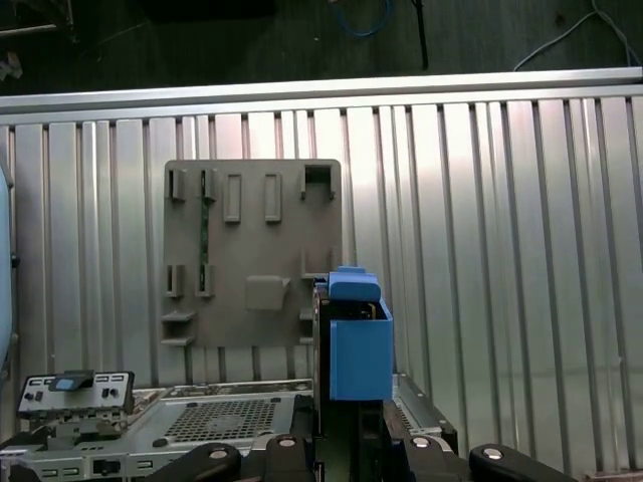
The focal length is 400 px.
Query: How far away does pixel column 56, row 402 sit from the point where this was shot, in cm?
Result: I'd say 32.4 cm.
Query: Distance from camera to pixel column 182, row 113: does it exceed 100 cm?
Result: No
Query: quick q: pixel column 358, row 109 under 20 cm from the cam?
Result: No
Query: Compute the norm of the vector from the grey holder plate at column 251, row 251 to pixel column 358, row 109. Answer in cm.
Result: The distance is about 21.2 cm.
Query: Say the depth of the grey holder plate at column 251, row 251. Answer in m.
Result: Roughly 0.458 m from the viewpoint.
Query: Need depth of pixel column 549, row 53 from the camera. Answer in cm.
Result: 136.5 cm.
